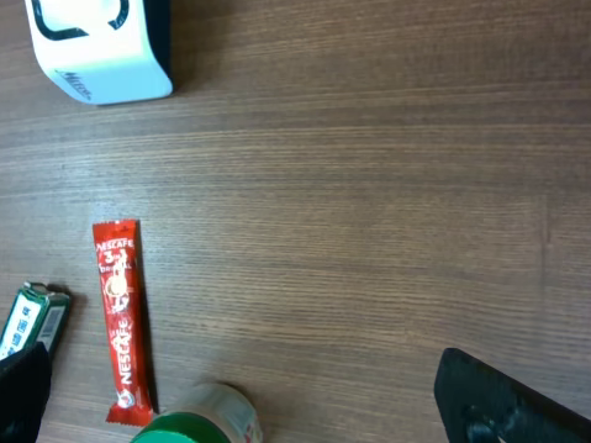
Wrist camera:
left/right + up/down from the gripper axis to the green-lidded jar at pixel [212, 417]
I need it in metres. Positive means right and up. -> (-0.018, -0.129)
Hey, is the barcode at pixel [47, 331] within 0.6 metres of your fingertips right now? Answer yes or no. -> Yes
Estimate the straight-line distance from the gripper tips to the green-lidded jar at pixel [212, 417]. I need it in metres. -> 0.159
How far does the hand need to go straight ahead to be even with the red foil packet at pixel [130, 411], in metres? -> 0.138
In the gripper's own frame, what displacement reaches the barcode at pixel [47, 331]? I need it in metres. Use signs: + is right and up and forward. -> (-0.153, -0.136, 0.173)
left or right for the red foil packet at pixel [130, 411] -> left
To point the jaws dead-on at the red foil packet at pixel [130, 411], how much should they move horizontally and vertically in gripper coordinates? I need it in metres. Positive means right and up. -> (-0.085, -0.182)
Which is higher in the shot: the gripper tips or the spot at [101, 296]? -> The spot at [101, 296]
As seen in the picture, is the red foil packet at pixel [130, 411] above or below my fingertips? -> Below
